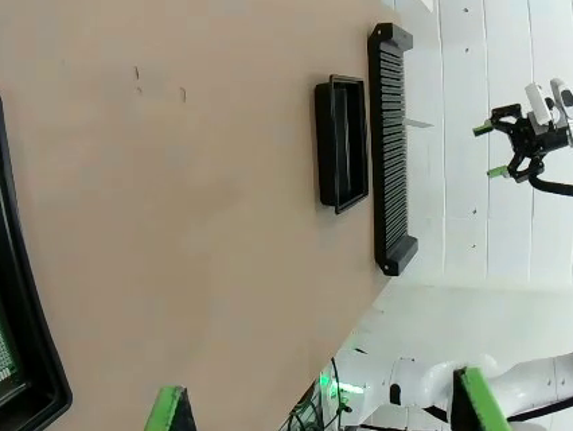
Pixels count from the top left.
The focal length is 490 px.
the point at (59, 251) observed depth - 29.3 cm.
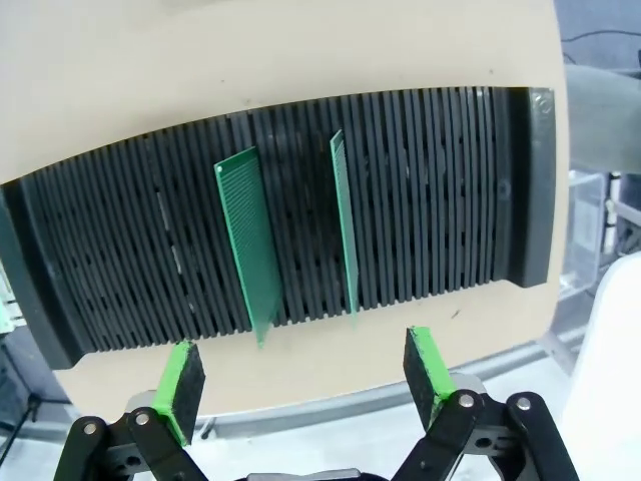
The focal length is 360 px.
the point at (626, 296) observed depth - 41.5 cm.
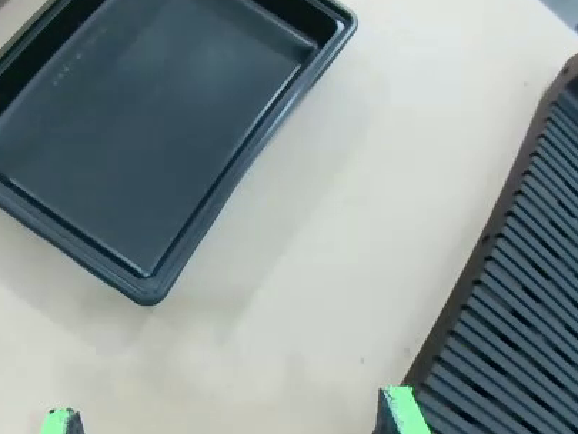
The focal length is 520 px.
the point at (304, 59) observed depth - 28.8 cm.
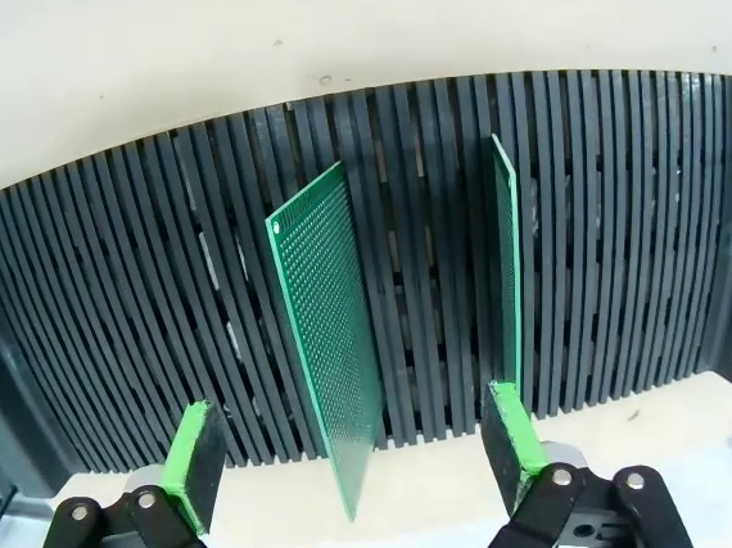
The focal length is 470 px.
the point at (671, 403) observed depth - 27.0 cm.
